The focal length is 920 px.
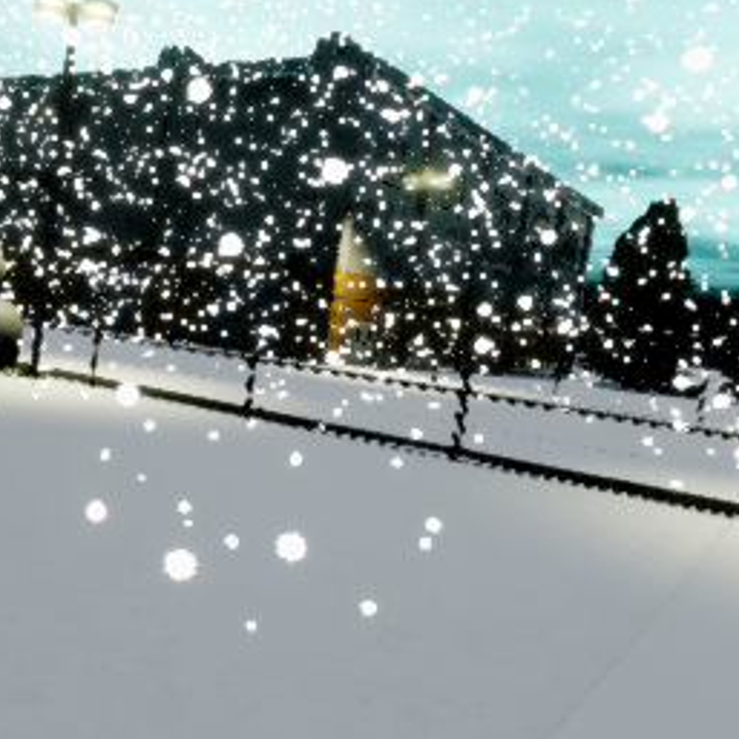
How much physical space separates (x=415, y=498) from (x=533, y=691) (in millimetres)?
7258

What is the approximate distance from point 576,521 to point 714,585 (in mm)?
3540

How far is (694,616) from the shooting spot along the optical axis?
9713mm

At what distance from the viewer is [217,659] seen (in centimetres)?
660

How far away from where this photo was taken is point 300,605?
8256mm

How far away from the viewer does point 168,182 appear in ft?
172

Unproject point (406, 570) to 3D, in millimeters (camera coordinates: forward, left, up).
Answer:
(10127, -293, -2131)

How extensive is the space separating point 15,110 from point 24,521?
183 ft

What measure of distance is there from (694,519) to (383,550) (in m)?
7.81

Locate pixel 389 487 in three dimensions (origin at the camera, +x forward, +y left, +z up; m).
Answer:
(15.14, -0.17, -1.87)

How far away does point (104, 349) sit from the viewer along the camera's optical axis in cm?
4078

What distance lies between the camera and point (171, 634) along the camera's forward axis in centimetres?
693

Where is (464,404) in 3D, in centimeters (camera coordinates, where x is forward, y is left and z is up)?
(1922, -168, -67)

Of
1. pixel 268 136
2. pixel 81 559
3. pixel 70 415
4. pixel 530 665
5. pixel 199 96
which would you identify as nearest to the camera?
pixel 199 96

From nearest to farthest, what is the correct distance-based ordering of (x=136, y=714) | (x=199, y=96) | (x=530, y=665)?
(x=136, y=714) < (x=199, y=96) < (x=530, y=665)

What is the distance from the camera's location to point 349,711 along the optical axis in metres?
6.22

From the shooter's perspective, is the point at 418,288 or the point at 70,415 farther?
the point at 418,288

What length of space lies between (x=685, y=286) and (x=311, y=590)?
2906 inches

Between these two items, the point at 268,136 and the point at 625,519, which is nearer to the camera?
the point at 625,519

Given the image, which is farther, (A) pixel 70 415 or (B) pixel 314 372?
(B) pixel 314 372

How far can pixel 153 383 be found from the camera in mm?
25026

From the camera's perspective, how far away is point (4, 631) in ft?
20.7

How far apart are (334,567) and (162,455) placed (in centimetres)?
586
